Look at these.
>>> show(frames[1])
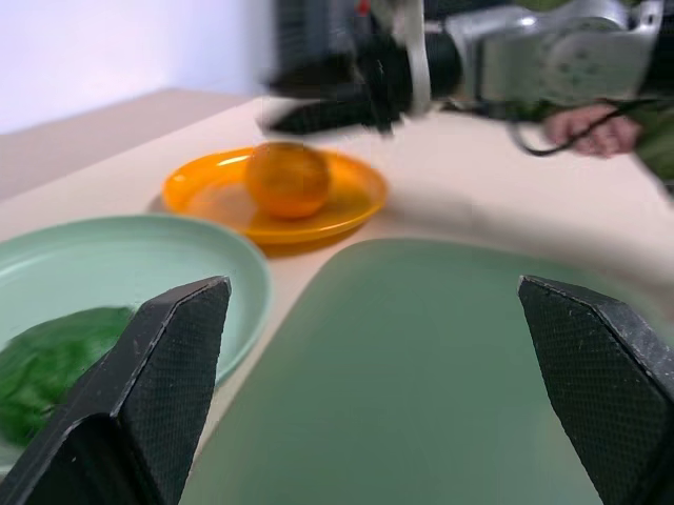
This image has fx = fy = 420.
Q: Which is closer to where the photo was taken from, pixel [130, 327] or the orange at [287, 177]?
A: Pixel [130, 327]
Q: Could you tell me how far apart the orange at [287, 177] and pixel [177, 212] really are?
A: 9.2 cm
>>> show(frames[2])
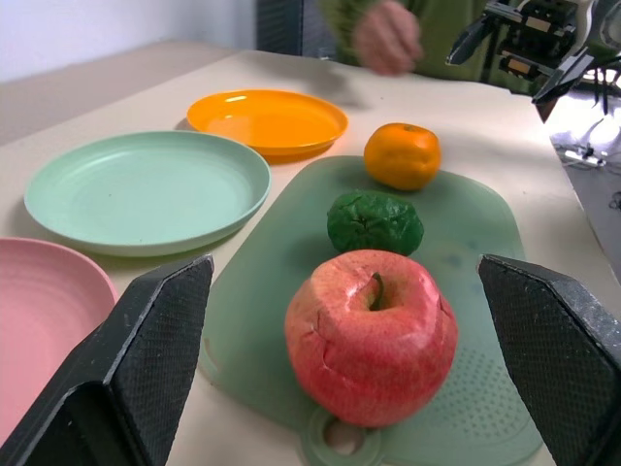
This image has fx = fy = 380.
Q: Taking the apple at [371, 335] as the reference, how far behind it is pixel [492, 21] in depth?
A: 21.1 cm
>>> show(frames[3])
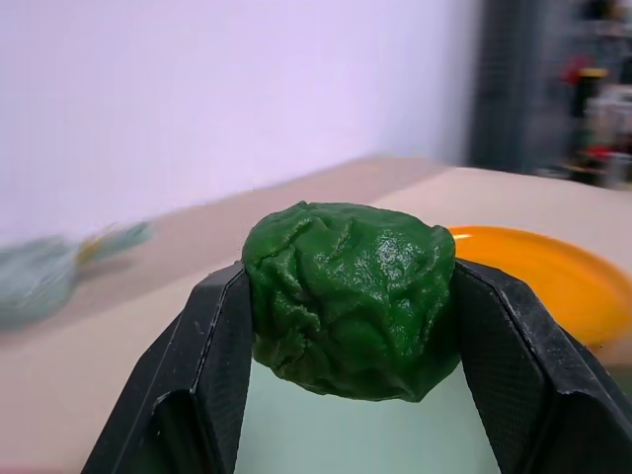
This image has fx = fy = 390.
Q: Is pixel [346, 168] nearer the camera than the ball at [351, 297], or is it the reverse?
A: The ball at [351, 297]
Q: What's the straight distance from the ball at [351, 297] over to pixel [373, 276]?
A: 0.7 cm
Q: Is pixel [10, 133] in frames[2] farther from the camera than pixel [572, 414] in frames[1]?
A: Yes
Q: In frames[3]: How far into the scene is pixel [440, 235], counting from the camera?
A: 9.4 cm
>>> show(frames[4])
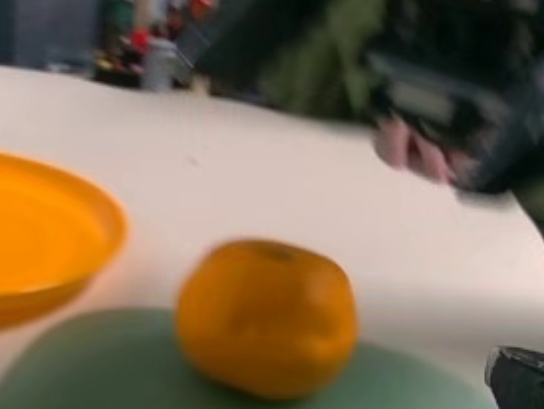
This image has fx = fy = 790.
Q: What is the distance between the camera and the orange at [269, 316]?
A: 29.2 cm
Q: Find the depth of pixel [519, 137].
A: 18.6 cm
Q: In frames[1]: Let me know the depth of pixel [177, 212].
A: 32.8 cm
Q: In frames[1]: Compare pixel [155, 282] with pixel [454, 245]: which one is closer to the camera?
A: Pixel [155, 282]
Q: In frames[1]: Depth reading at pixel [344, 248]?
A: 31.7 cm
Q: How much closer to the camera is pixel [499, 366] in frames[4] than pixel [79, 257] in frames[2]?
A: 13.1 cm
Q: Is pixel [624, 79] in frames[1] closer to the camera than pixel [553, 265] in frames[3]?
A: Yes
